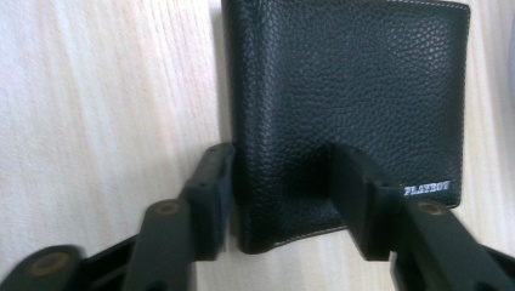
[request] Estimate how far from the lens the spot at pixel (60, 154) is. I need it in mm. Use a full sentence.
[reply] In camera coordinates, the spot at pixel (60, 154) has a depth of 95 mm.
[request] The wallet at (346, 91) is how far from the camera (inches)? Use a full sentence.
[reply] In this image, the depth of the wallet at (346, 91) is roughly 3.9 in.
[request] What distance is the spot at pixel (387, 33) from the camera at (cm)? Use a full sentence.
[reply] The distance between the lens and the spot at pixel (387, 33) is 10.2 cm.
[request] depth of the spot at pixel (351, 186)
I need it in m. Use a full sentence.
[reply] From the viewpoint of this photo, the spot at pixel (351, 186) is 0.079 m away.
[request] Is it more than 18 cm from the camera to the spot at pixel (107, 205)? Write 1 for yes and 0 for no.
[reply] 0
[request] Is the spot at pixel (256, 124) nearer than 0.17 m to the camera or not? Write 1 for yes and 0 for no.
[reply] 1
